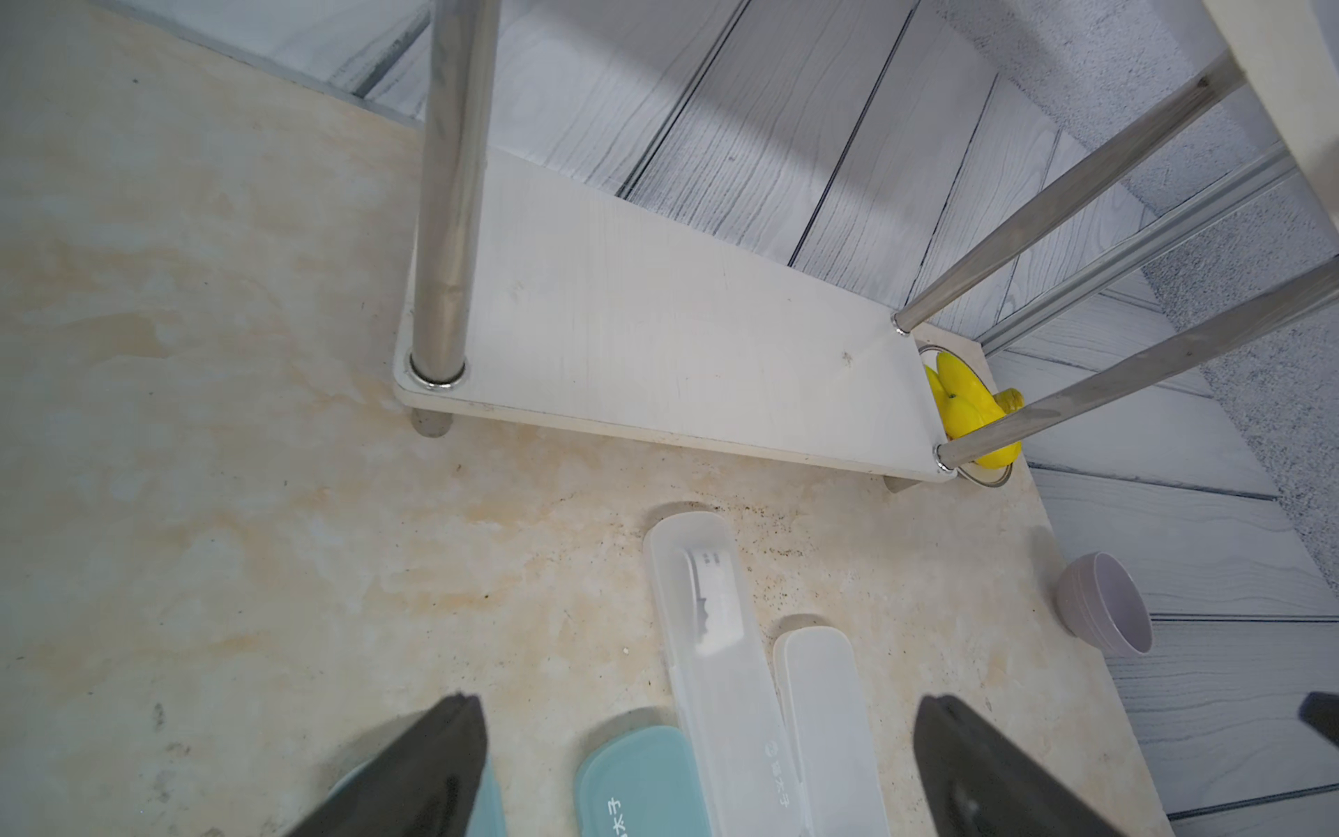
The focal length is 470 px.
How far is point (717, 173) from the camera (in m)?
0.484
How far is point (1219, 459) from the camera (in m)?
0.573
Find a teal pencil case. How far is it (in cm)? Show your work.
Position in the image: (637, 784)
Endpoints: (575, 781), (699, 781)
Size in the image = 699 − 575 = 124 px
Physical size ≈ 7.6 cm
Distance = focal length × physical size / size in the image = 470 × 7.6 / 124 = 28.8 cm
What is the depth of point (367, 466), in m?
0.278
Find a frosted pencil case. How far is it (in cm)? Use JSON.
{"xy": [723, 690], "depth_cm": 32.6}
